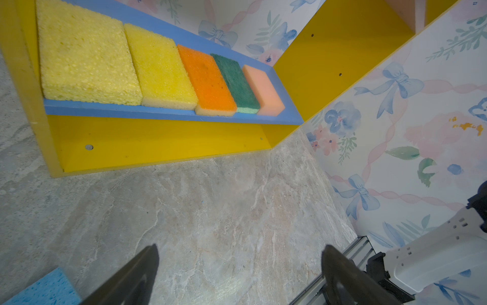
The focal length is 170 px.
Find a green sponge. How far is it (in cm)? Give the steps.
Position in the image: (244, 96)
Edges: (225, 57), (250, 113)
Size in the image = sqrt((250 - 225)**2 + (113 - 57)**2) = 61 px
True size ~ 12.0 cm
Distance = focal length * true size / size in the image = 170 * 12.0 / 61 = 33.4 cm
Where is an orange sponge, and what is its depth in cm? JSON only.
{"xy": [215, 100], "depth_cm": 26.0}
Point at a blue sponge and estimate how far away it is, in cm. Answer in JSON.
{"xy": [53, 290], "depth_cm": 18.5}
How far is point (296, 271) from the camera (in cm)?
40.9
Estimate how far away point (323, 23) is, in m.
0.420
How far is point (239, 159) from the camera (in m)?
0.470
